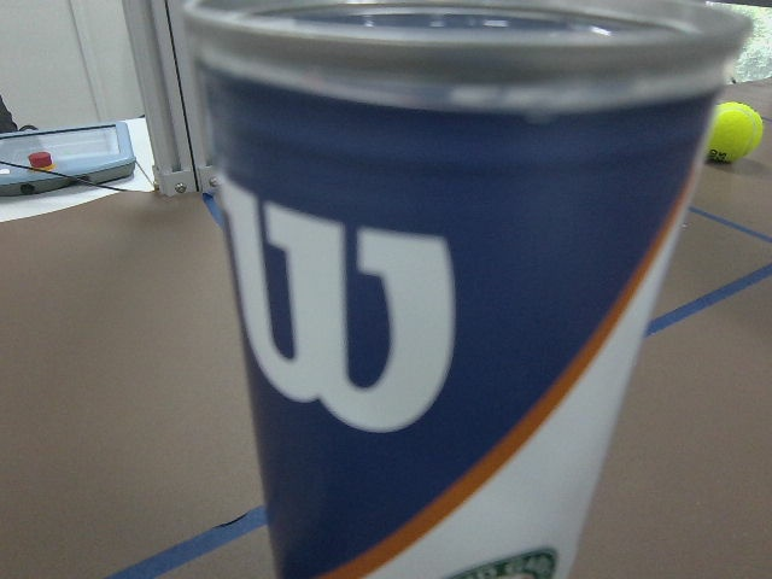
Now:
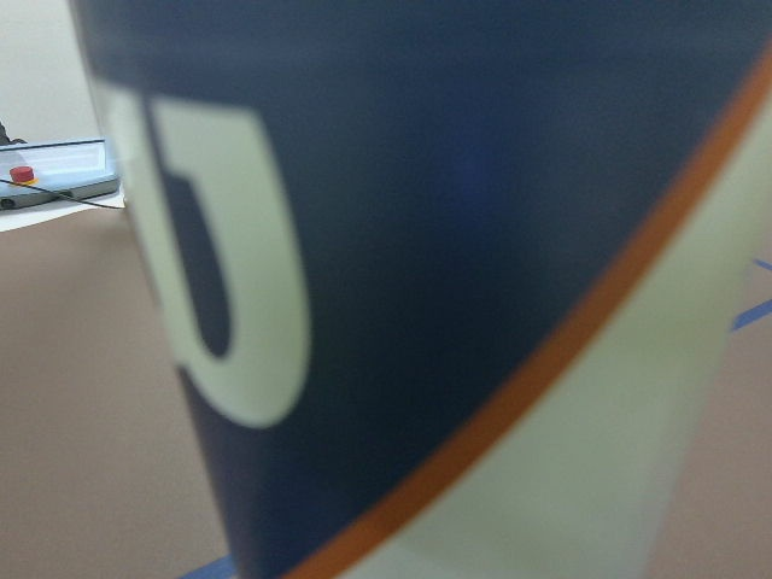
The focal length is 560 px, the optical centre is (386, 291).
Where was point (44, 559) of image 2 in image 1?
[129, 500]
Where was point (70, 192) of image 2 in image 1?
[88, 176]
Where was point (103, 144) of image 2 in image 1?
[113, 129]
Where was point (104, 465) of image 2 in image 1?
[170, 421]
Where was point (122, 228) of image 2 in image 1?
[153, 210]
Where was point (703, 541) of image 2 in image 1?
[705, 476]
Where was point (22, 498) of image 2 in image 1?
[101, 451]
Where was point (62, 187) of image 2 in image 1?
[80, 172]
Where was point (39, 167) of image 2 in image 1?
[54, 152]
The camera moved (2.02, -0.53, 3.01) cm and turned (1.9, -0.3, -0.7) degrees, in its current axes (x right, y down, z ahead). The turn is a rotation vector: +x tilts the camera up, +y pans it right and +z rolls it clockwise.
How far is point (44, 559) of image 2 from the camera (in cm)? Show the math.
In image 1: (129, 500)
Lens distortion: small
Without the rotation = (129, 500) rotated by (-1.9, 0.3, 0.7) degrees = (127, 518)
Shift in x = 127 - 44 = 83 px
Pixels from centre = 127 - 386 = -259 px
Depth = (focal length * move right - pixels from centre * move ahead) / shift = (560 * 2.02 - (-259) * 3.01) / 83 = (1131.2 - (-779.59)) / 83 = 1910.79 / 83 = 23.0 cm
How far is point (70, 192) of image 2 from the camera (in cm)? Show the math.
In image 1: (88, 176)
Lens distortion: small
Without the rotation = (88, 176) rotated by (-1.9, 0.3, 0.7) degrees = (95, 192)
Shift in x = 95 - 70 = 25 px
Pixels from centre = 95 - 386 = -291 px
Depth = (focal length * move right - pixels from centre * move ahead) / shift = (560 * 2.02 - (-291) * 3.01) / 25 = (1131.2 - (-875.91)) / 25 = 2007.11 / 25 = 80.3 cm
